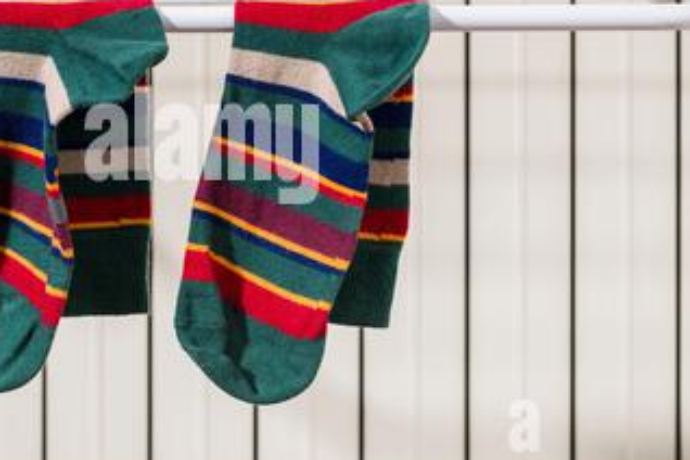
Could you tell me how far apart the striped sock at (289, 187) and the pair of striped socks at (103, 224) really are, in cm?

It comes to 11.8 cm.

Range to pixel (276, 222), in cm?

Its depth is about 86.2 cm.

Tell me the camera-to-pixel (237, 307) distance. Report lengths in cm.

Roughly 87.1 cm.

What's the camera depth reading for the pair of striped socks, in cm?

Looks like 88.8 cm.

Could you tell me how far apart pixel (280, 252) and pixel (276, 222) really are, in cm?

They're about 1.8 cm apart.

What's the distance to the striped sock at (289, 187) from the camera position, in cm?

86.2 cm from the camera.

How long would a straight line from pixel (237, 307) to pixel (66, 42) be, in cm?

Somewhere around 18.9 cm.

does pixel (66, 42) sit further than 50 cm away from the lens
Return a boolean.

true

